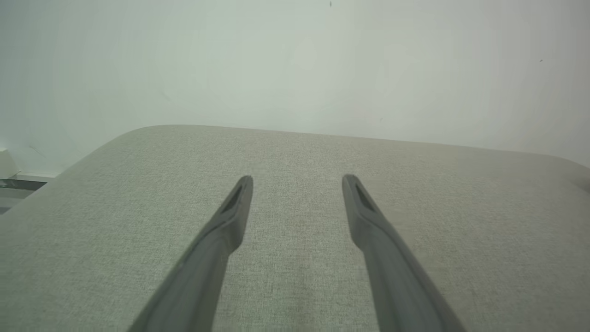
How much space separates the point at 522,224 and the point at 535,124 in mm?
601

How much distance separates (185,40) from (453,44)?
63.3cm

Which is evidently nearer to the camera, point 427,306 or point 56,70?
point 427,306

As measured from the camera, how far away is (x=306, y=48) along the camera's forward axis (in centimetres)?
52.3

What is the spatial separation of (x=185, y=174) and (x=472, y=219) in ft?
1.178

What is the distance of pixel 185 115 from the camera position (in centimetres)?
59.2

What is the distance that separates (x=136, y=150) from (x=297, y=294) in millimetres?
333

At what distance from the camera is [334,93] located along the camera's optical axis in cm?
57.6

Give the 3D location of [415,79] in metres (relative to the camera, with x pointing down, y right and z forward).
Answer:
(-0.245, 0.304, 0.558)

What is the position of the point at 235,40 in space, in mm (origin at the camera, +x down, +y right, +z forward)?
(-312, -140, 510)

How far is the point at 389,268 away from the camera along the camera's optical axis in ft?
0.214

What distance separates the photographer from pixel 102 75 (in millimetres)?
529

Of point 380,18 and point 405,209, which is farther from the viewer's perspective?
point 380,18

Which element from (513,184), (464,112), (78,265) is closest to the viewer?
(78,265)

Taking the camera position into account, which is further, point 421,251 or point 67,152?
point 67,152

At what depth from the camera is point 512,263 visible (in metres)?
0.213

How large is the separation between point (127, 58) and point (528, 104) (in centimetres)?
105.9

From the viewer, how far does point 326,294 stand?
0.591ft

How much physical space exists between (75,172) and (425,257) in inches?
17.74

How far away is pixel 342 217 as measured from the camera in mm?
243

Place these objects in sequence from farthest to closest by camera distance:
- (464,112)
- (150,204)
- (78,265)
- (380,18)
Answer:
(464,112) → (380,18) → (150,204) → (78,265)

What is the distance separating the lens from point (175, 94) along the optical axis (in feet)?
1.848

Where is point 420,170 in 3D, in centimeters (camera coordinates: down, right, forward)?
(-0.8, 19.2, 34.2)
